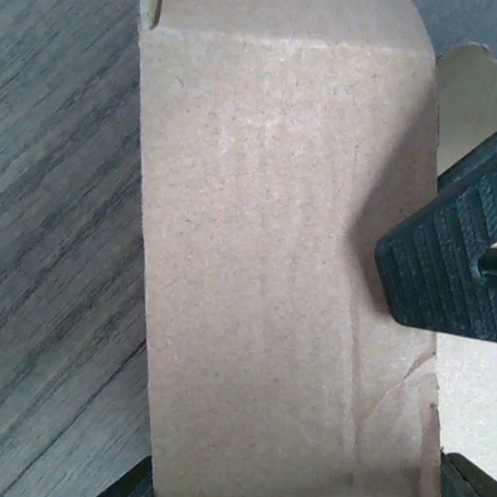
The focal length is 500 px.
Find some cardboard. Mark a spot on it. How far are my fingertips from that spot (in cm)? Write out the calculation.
Where the fingertips would meet: pixel (304, 483), depth ≈ 9.5 cm
Cardboard: pixel (289, 109), depth ≈ 7.9 cm
Forward = object depth - fingertip depth = 7.9 - 9.5 = -1.6 cm
Right of the fingertips ≈ -0.3 cm
Down from the fingertips ≈ -6.6 cm
Distance = sqrt(forward^2 + right^2 + down^2) = sqrt((-1.6)^2 + (-0.3)^2 + (-6.6)^2) = 6.8 cm
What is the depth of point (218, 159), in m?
0.077
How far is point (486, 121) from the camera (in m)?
0.168
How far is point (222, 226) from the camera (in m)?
0.078
